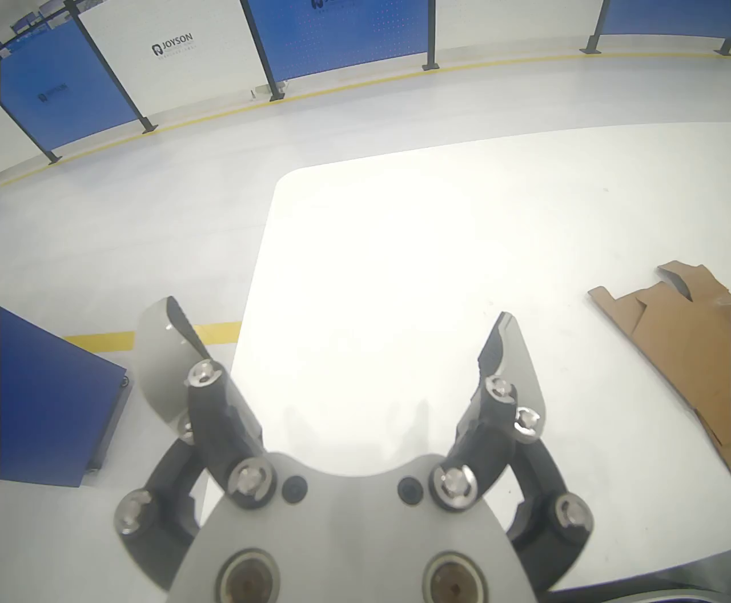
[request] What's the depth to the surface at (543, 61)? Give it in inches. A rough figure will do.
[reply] ~87 in
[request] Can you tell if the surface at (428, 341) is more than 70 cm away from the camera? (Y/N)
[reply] N
